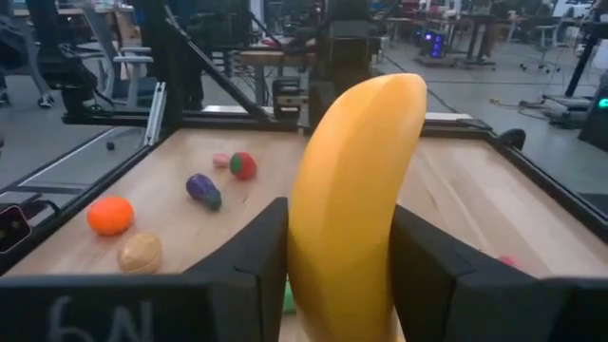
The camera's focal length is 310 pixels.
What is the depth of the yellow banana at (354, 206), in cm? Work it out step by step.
Physical span ≈ 2.8 cm
Endpoints: (292, 198), (393, 211)
Span in pixels = √((393 − 292)² + (211 − 198)²) = 102 px
Distance from the camera = focal length × physical span / span in pixels = 310 × 2.8 / 102 = 8.5 cm
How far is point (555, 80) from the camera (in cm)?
398.4
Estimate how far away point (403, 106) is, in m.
0.08
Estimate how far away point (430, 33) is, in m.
4.61
